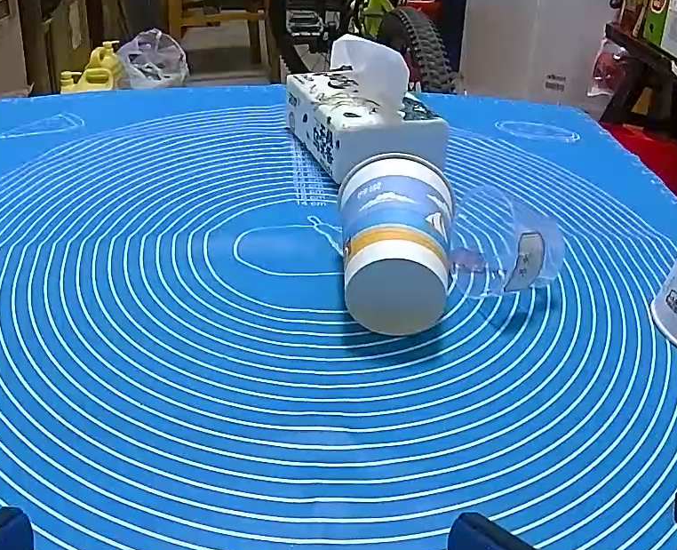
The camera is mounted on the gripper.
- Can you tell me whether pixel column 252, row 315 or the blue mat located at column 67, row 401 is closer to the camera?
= blue mat located at column 67, row 401
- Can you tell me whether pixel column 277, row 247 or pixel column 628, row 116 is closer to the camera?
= pixel column 277, row 247
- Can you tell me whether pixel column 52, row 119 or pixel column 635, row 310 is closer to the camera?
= pixel column 635, row 310
